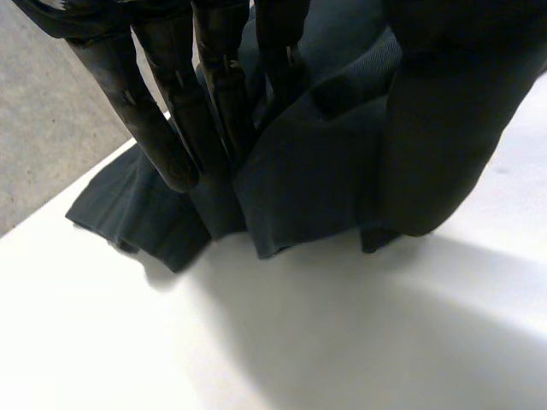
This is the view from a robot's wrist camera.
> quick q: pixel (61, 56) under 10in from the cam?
No.
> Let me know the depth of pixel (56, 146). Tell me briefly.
Pixel (56, 146) sits 20.7in from the camera.
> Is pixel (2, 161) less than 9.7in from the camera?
No.
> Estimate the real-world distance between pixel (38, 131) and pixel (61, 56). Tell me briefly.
A string stretched from pixel (38, 131) to pixel (61, 56) would measure 4.7in.
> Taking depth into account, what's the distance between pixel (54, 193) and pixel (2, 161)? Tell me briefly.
Pixel (54, 193) and pixel (2, 161) sit about 3.2in from each other.
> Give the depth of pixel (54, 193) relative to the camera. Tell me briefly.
Pixel (54, 193) lies at roughly 21.1in from the camera.
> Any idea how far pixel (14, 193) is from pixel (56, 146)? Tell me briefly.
The distance from pixel (14, 193) to pixel (56, 146) is 3.7in.
